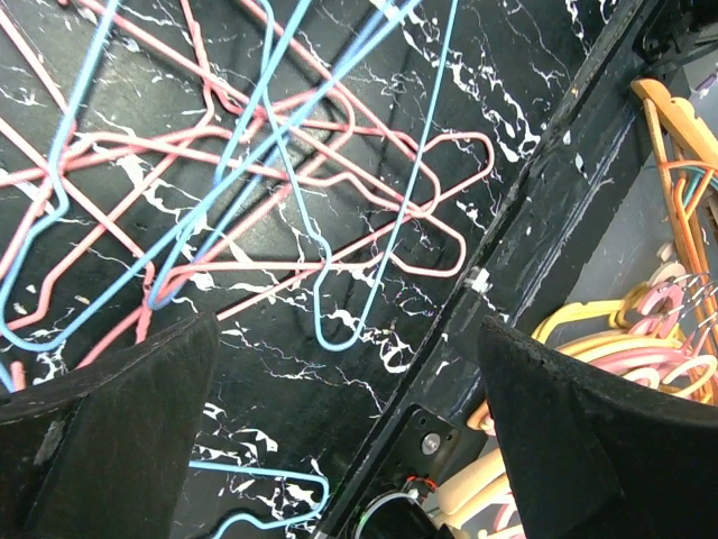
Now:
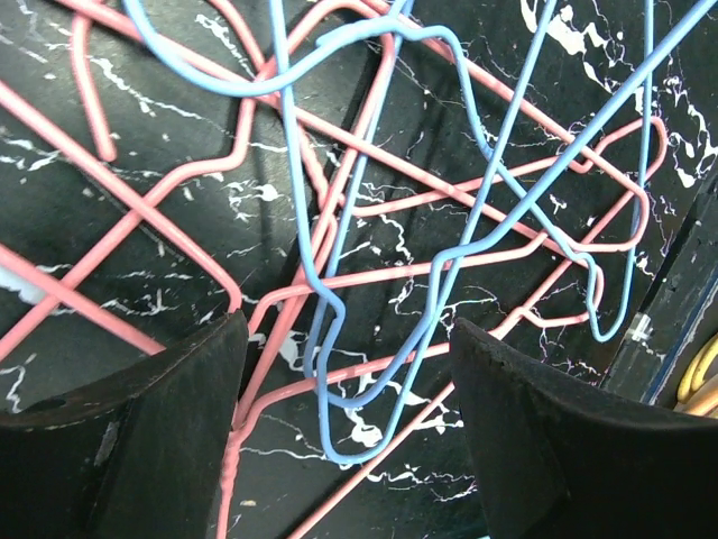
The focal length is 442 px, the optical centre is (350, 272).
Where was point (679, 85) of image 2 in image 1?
[493, 75]
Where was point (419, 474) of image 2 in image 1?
[248, 338]
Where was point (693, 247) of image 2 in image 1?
[527, 220]
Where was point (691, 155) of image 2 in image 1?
[512, 135]
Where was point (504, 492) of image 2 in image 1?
on the gripper
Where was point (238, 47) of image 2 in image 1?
out of view
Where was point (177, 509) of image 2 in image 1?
on the gripper
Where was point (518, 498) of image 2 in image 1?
on the gripper
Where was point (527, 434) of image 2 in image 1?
on the gripper
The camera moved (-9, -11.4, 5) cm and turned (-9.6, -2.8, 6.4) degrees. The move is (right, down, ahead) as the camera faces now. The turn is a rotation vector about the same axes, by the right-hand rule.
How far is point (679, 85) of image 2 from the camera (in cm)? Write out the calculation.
Match in image 1: (493, 75)
Lens distortion: small
With the camera's turn undone = (493, 75) rotated by (9.6, 2.8, -6.4) degrees = (503, -45)
Parallax in x = 503 - 679 = -176 px
Pixels from centre = 503 - 350 = 153 px
Depth = (focal length · move right - pixels from centre · move ahead) / parallax = (442 · (-9) - 153 · 5) / (-176) = (-3978 - 765) / (-176) = -4743 / (-176) = 26.9 cm
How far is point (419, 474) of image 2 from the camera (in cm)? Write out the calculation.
Match in image 1: (248, 338)
Lens distortion: small
With the camera's turn undone = (248, 338) rotated by (9.6, 2.8, -6.4) degrees = (275, 273)
Parallax in y = 273 - 474 = -201 px
Pixels from centre = 273 - 272 = 1 px
Depth = (focal length · move down - pixels from centre · move ahead) / parallax = (442 · (-11.4) - 1 · 5) / (-201) = (-5038.8 - 5) / (-201) = -5043.8 / (-201) = 25.1 cm
